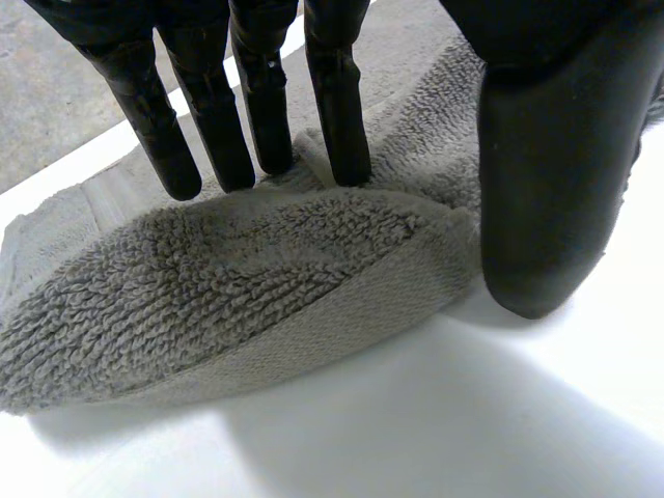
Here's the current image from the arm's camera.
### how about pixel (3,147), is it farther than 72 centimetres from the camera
no

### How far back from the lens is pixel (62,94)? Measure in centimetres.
51.4 centimetres

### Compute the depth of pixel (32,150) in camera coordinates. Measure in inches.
20.3 inches

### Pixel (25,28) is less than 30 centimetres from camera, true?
no

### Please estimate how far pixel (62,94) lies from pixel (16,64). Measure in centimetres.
5.2 centimetres

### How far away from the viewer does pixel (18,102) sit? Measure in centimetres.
49.2 centimetres

